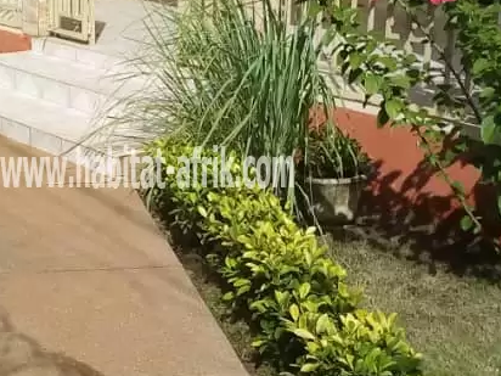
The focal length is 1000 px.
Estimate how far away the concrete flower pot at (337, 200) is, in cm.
503.1
